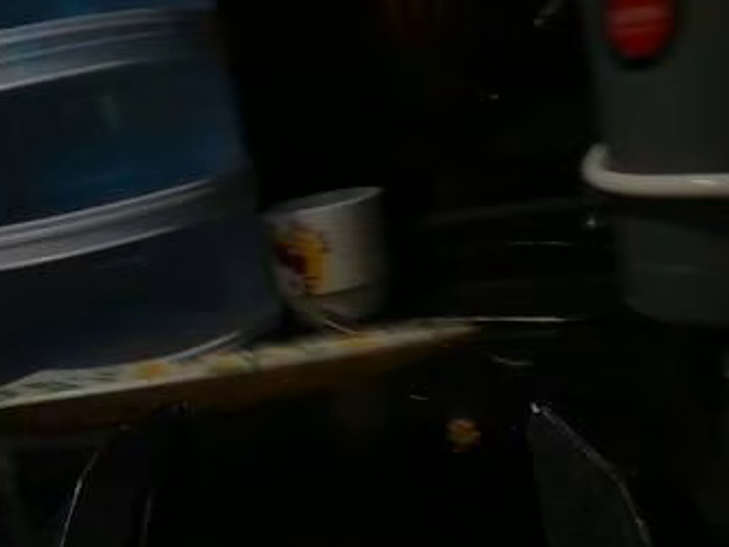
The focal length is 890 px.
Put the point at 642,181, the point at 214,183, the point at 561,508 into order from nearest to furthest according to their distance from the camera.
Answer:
the point at 561,508 → the point at 642,181 → the point at 214,183

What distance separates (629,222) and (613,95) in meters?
0.065

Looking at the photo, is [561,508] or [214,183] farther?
[214,183]

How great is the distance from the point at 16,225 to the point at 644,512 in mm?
473

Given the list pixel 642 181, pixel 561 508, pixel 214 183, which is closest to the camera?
pixel 561 508

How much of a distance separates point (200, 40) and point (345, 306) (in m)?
0.190

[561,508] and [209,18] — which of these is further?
[209,18]

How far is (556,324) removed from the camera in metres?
0.512

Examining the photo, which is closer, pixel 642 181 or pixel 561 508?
pixel 561 508

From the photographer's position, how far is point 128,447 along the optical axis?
0.298 ft

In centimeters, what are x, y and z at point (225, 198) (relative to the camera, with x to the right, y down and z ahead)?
(-8.6, -4.6, 54.2)

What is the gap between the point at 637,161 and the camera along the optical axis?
0.447m

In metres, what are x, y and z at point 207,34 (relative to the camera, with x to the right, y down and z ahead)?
(-0.096, -0.145, 0.539)

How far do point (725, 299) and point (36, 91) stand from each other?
1.227 ft

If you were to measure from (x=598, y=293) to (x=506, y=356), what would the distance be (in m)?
0.119

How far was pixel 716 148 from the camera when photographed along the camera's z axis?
42.2 centimetres

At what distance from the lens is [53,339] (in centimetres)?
52.3

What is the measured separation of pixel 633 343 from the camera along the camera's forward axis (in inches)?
18.28

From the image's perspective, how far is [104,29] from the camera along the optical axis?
47.7cm

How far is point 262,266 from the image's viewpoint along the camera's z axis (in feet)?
1.952

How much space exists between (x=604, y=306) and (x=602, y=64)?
0.471 feet

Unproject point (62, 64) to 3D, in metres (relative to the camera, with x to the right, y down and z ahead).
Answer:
(-0.163, -0.113, 0.472)

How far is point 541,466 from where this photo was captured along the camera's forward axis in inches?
4.15
